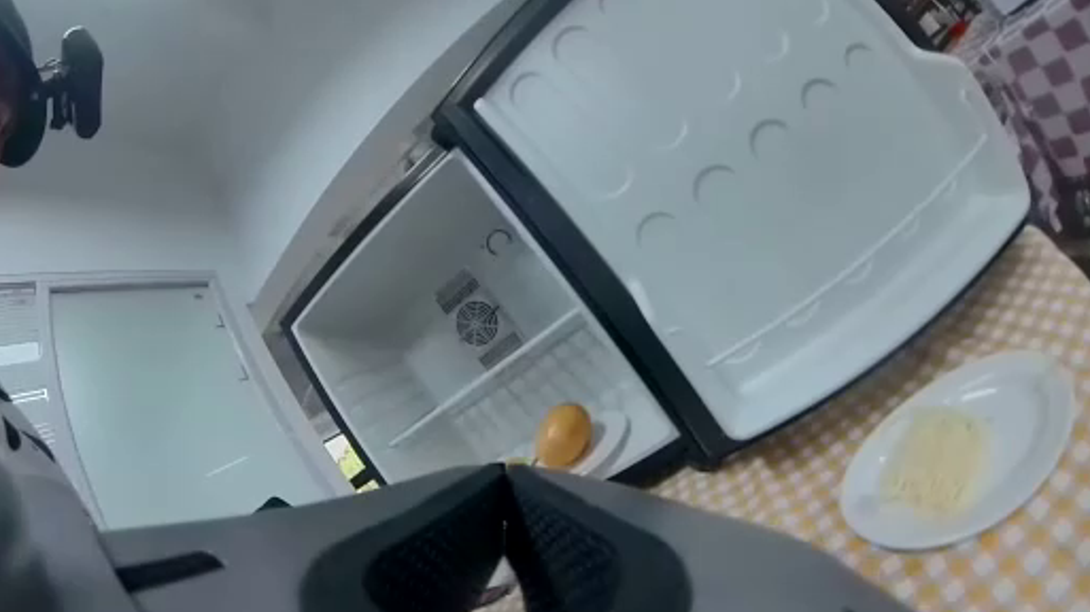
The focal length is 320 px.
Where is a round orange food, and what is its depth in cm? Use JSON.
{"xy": [564, 436], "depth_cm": 38.3}
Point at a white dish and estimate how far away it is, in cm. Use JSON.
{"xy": [612, 443], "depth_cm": 37.5}
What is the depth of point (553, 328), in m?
0.378
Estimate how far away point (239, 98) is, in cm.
163.0
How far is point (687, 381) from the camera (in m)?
0.254
